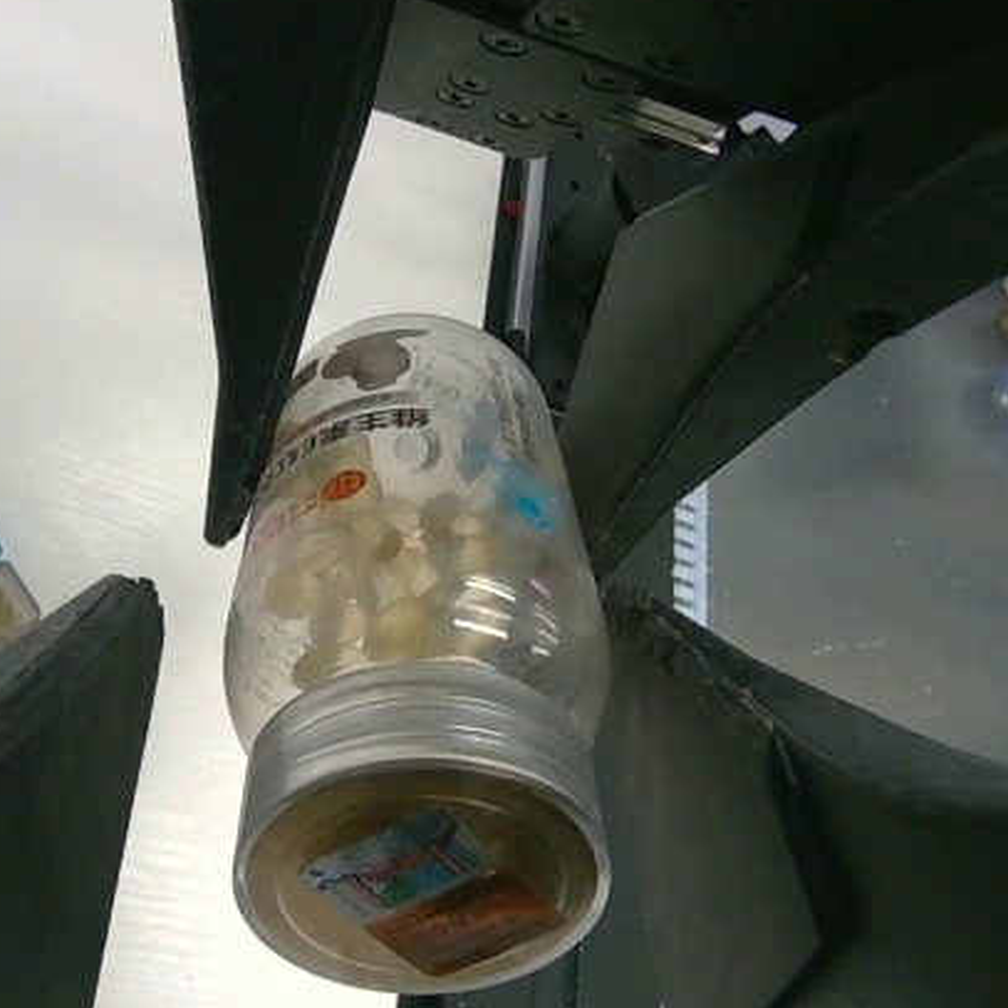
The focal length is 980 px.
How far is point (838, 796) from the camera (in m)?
0.071
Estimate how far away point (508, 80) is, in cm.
13.8
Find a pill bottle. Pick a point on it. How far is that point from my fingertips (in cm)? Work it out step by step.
Where the fingertips would meet: at (376, 602), depth ≈ 14.9 cm
Pill bottle: at (414, 627), depth ≈ 10.7 cm
Forward = object depth − fingertip depth = 10.7 − 14.9 = -4.2 cm
Right of the fingertips ≈ 0.5 cm
Down from the fingertips ≈ -0.2 cm
Straight-line distance = √(forward² + right² + down²) = √((-4.2)² + 0.5² + (-0.2)²) = 4.2 cm
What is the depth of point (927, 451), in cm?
62.7
